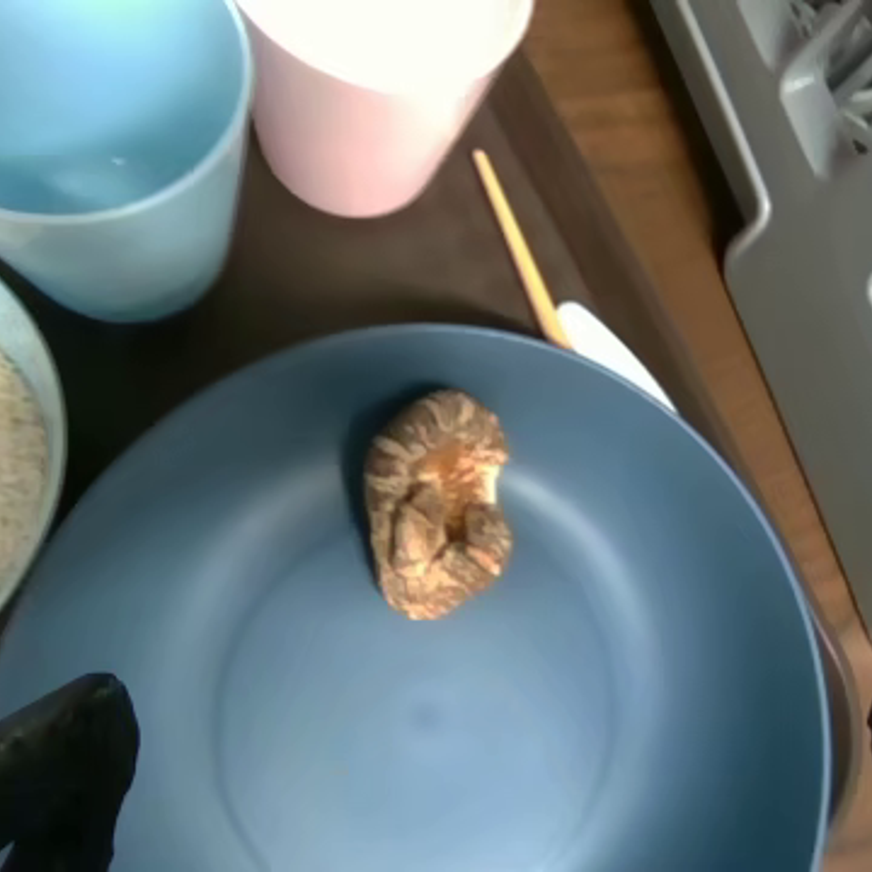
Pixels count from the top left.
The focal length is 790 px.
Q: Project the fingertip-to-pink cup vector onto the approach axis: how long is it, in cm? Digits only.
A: 13.7
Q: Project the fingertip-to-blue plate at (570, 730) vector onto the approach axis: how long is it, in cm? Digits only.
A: 10.3
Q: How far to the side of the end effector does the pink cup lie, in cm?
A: 3.3 to the left
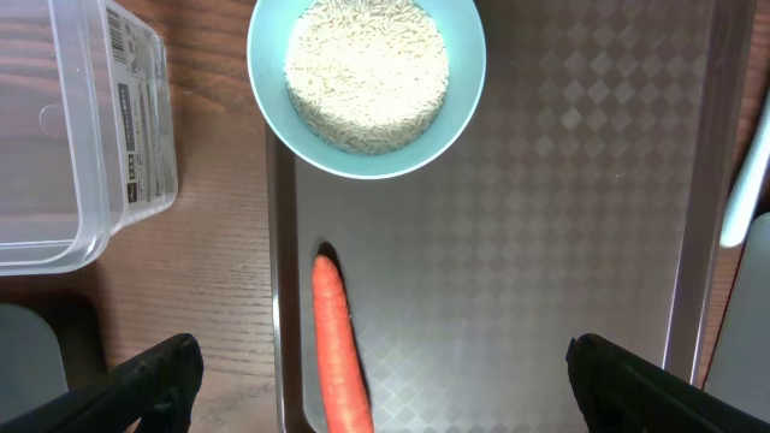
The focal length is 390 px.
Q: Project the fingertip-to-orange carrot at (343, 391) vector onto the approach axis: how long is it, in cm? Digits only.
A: 10.4
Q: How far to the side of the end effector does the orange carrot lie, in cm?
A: 2.8 to the left
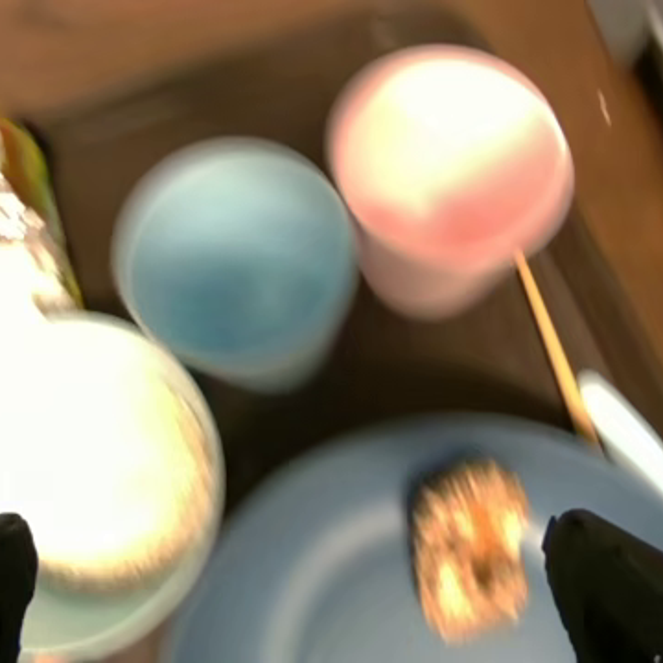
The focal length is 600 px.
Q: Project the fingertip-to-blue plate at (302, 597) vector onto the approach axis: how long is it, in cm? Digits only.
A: 9.1
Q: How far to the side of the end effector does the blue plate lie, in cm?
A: 0.4 to the right
